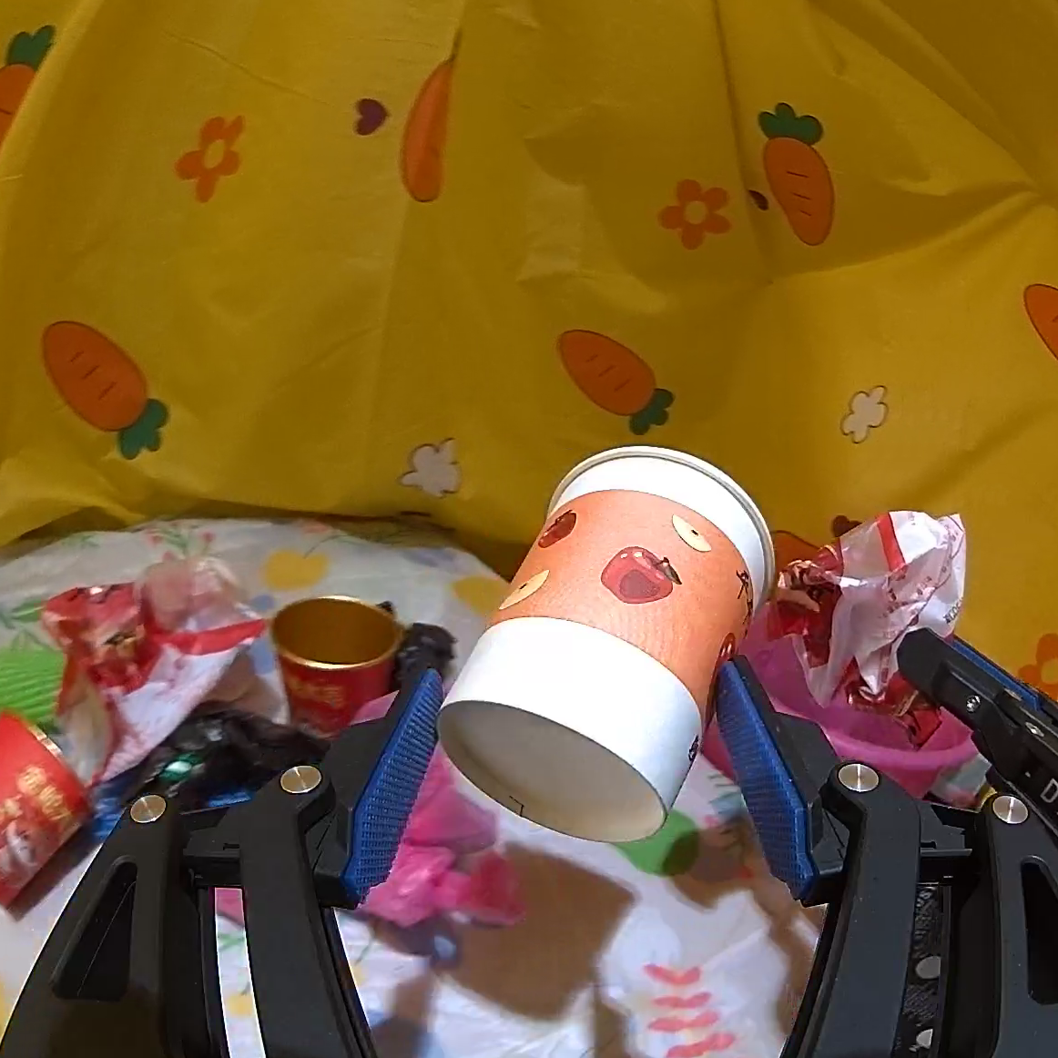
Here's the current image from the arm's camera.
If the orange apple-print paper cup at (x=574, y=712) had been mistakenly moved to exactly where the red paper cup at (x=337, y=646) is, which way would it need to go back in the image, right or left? right
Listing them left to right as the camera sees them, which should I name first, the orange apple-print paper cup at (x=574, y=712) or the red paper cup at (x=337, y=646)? the red paper cup
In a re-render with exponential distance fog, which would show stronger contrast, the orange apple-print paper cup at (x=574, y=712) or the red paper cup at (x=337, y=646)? the orange apple-print paper cup
